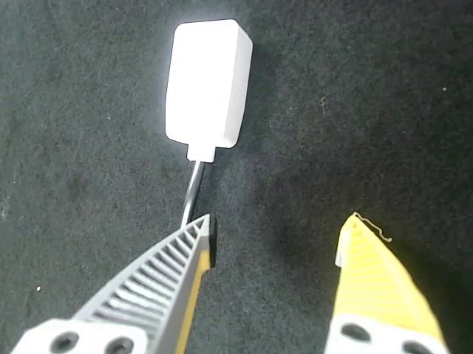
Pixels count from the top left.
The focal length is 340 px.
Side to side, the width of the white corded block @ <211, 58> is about 33mm.
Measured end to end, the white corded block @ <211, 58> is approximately 58mm.
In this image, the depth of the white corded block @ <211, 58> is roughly 136mm.
